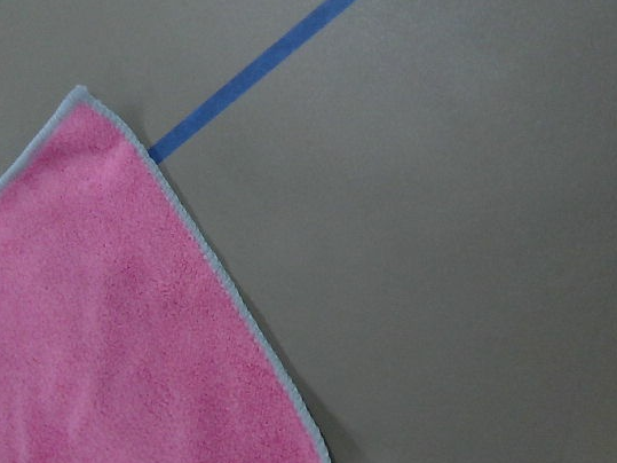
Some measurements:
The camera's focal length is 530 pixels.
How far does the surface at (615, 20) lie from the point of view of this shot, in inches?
Approximately 8.6 inches.
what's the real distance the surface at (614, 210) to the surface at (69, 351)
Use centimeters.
About 26.8 centimeters apart.
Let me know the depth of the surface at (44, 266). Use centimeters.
Maybe 29.1 centimeters.
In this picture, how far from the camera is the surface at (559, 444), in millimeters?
It's roughly 211 millimeters from the lens.
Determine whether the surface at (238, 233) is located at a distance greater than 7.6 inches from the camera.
yes
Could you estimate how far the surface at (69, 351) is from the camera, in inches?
I'd say 11.0 inches.
